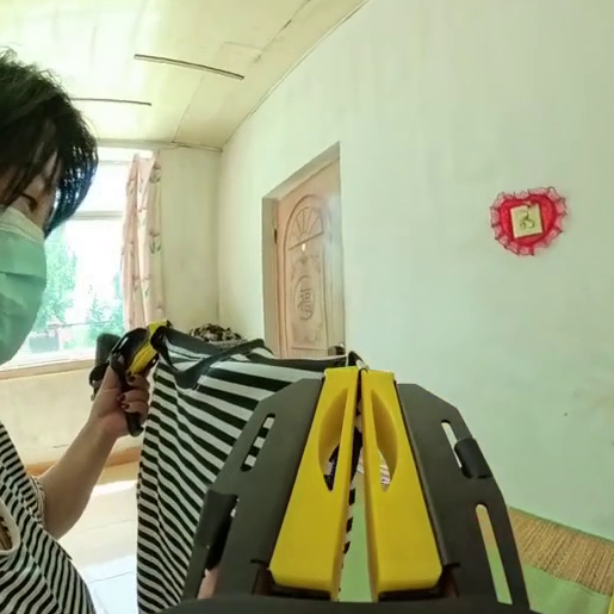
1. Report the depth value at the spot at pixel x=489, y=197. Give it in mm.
1082 mm.
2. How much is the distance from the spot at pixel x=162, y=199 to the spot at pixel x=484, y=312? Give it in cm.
316.8 cm.
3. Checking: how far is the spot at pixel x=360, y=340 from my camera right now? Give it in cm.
167.8 cm.
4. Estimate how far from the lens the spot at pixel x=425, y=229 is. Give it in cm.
133.5 cm.
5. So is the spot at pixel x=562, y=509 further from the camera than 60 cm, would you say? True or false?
True.
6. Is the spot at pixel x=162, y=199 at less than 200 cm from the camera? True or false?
False.
